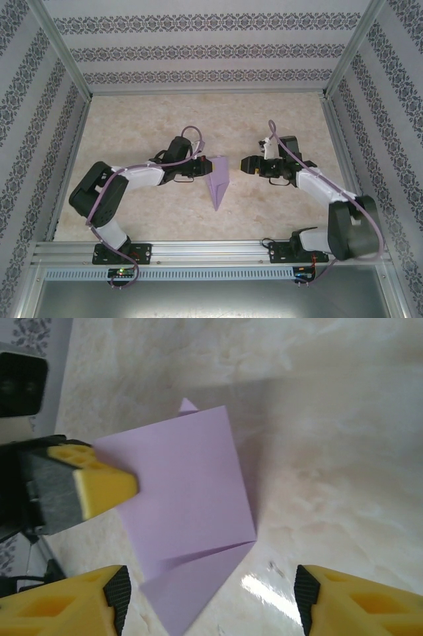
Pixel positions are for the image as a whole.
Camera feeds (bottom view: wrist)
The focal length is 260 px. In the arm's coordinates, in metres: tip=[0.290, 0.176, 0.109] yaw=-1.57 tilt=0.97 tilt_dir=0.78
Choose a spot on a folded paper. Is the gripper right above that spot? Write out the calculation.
Folded paper: pixel (185, 490)
Going straight down, the gripper lands at: (324, 556)
Gap right in the picture ≈ -0.071 m
Gap up in the picture ≈ 0.043 m
Picture right, in the arm's axes = (cos(yaw), sin(yaw)) = (cos(-1.57), sin(-1.57)) = (0.001, -1.000)
Picture up, in the arm's axes = (-sin(yaw), cos(yaw)) = (1.000, 0.001)
Move = gap right × picture right + gap up × picture up = -0.071 × (0.001, -1.000) + 0.043 × (1.000, 0.001) = (0.043, 0.071) m
Goal = tip + move = (0.290, 0.176) + (0.043, 0.071) = (0.333, 0.247) m
Distance to move = √(0.043² + 0.071²) = 0.083 m
Lined up (within 0.02 m)? 0.083 ≥ 0.02, so no
